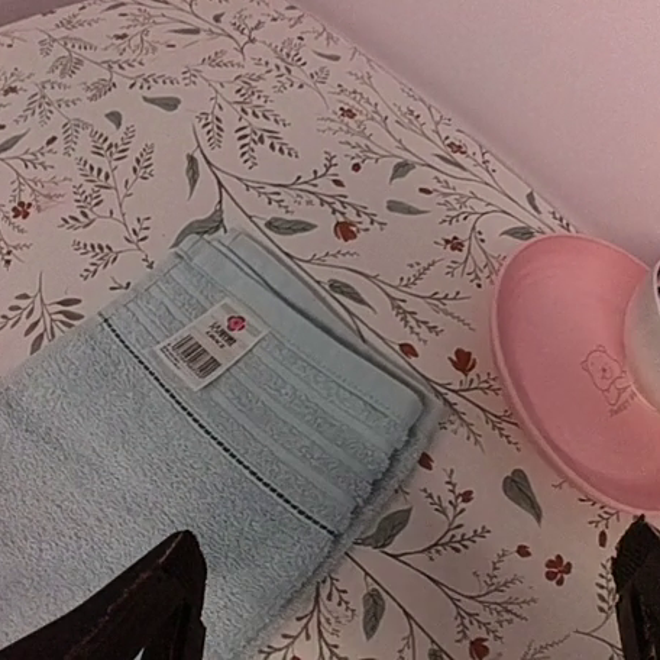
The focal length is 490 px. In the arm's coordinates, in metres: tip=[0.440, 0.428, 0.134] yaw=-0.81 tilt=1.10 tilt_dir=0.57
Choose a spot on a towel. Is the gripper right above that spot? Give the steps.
Towel: at (94, 453)
Spot straight below the gripper: (318, 590)
Error right in the picture ≈ -0.104 m
Error up in the picture ≈ 0.044 m
Picture right, in the arm's axes = (cos(yaw), sin(yaw)) = (cos(-0.81), sin(-0.81)) = (0.689, -0.724)
Picture up, in the arm's axes = (-sin(yaw), cos(yaw)) = (0.724, 0.689)
Move = error right · picture right + error up · picture up = -0.104 · (0.689, -0.724) + 0.044 · (0.724, 0.689) = (-0.040, 0.106) m
Target = tip + move = (0.440, 0.428) + (-0.040, 0.106) = (0.400, 0.534) m
Distance to move = √((-0.040)² + 0.106²) = 0.113 m
Lined up (within 0.02 m)? 0.113 ≥ 0.02, so no
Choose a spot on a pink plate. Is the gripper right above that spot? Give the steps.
Pink plate: at (565, 290)
Spot straight below the gripper: (318, 590)
Error right in the picture ≈ 0.154 m
Error up in the picture ≈ 0.188 m
Picture right, in the arm's axes = (cos(yaw), sin(yaw)) = (cos(-0.81), sin(-0.81)) = (0.689, -0.724)
Picture up, in the arm's axes = (-sin(yaw), cos(yaw)) = (0.724, 0.689)
Move = error right · picture right + error up · picture up = 0.154 · (0.689, -0.724) + 0.188 · (0.724, 0.689) = (0.242, 0.018) m
Target = tip + move = (0.440, 0.428) + (0.242, 0.018) = (0.682, 0.446) m
Distance to move = √(0.242² + 0.018²) = 0.243 m
Lined up (within 0.02 m)? 0.243 ≥ 0.02, so no
